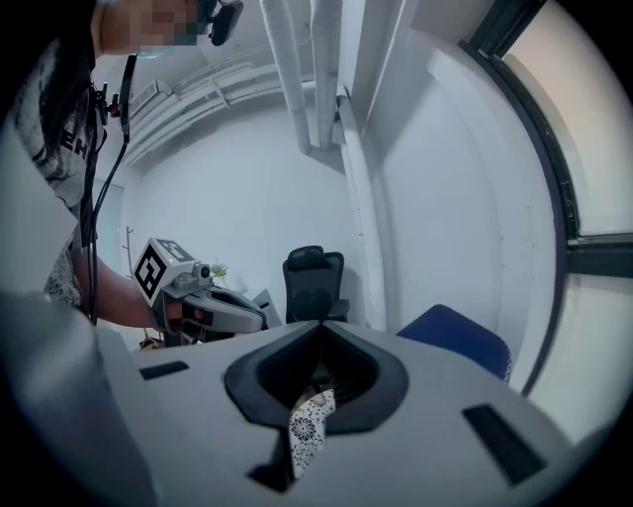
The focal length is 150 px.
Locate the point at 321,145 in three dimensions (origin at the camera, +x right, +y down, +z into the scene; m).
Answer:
(0.025, -0.993, 1.232)

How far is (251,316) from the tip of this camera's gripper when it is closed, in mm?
108

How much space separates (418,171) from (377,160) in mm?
487

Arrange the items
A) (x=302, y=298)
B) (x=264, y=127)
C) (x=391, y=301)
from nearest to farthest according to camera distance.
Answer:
(x=391, y=301) < (x=302, y=298) < (x=264, y=127)

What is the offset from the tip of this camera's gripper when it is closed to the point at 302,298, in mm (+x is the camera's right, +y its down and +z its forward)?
(-127, 323, 1030)

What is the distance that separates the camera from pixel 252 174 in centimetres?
131.7

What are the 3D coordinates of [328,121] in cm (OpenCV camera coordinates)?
(7.1, -95.9, 90.0)

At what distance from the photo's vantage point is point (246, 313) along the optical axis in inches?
6.82

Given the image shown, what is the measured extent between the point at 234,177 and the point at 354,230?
4.294 feet

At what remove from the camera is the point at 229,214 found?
133.2 cm

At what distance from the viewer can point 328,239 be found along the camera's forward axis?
4.328 feet

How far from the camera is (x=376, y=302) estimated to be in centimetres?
79.1

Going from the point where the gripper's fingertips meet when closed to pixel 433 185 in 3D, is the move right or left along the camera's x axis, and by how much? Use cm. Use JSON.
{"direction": "right", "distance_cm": 46.4}

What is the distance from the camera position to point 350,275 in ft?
4.351

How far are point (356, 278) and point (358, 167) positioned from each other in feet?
3.033

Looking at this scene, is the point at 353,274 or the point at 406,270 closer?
the point at 406,270

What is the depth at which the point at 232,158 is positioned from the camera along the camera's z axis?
1316 mm

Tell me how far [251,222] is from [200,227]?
63.9 centimetres

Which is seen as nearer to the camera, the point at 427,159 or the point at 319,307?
the point at 427,159

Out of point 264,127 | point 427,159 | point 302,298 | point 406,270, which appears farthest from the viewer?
point 264,127

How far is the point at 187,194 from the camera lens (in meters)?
1.342

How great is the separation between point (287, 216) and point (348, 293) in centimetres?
90.3

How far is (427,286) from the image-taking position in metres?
0.620

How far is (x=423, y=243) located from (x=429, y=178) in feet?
0.961

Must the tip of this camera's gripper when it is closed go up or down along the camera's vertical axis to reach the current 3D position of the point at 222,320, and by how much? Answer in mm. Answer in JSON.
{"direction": "down", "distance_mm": 34}

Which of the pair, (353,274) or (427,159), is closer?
(427,159)

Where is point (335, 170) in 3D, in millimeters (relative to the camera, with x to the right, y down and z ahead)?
(155, -751, 1300)
